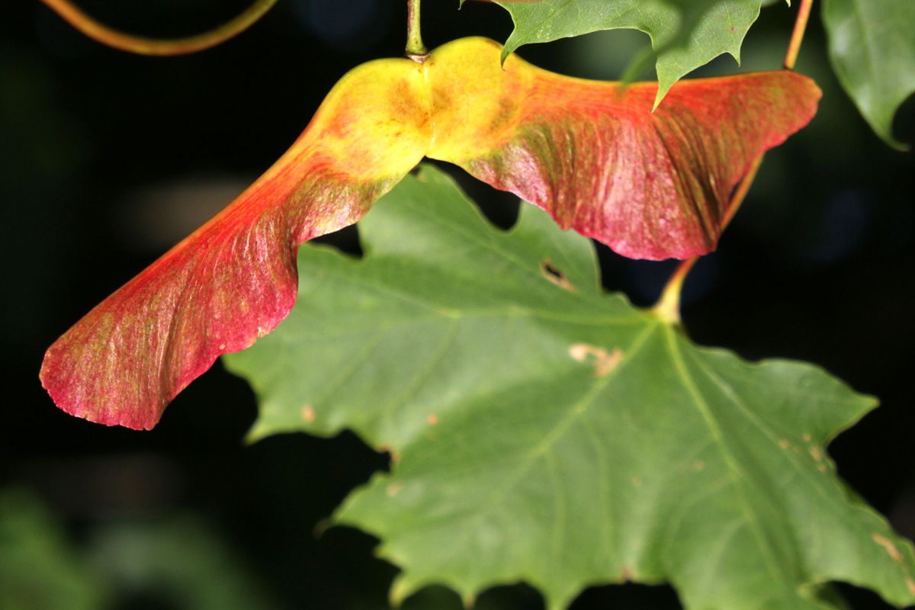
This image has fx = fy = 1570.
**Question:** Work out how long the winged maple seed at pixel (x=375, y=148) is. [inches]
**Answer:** ~3 in

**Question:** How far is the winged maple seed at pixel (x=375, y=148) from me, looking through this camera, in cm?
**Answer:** ~15 cm

